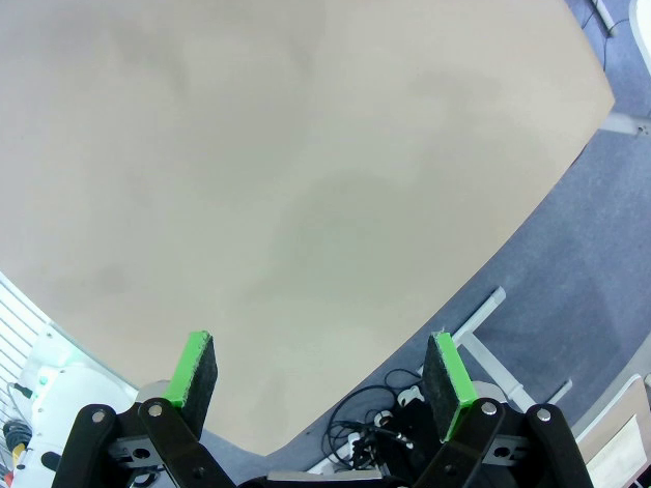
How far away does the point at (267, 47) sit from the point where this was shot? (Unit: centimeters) 26.0 cm.
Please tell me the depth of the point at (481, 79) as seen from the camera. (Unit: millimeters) 299 mm.
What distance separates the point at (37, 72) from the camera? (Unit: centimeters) 22.2 cm.
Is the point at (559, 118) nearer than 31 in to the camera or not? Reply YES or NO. YES.
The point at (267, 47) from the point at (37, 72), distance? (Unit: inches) 7.8 in.
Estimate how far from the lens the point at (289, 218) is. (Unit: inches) 12.1 in.
